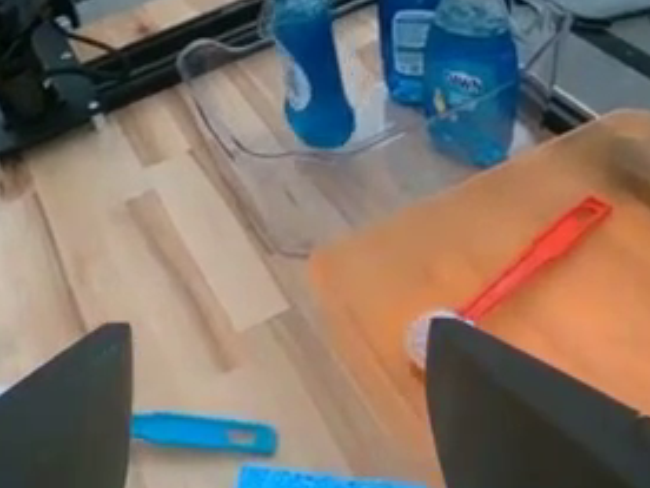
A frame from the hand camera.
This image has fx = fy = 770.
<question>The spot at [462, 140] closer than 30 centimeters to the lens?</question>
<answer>no</answer>
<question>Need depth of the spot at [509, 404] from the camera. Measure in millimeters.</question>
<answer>87 millimeters</answer>
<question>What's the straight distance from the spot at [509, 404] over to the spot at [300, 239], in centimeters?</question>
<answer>49.0 centimeters</answer>
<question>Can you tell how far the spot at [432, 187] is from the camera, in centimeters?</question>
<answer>59.7 centimeters</answer>
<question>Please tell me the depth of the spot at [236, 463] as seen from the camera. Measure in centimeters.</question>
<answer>45.4 centimeters</answer>
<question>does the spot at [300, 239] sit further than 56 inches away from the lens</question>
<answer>no</answer>
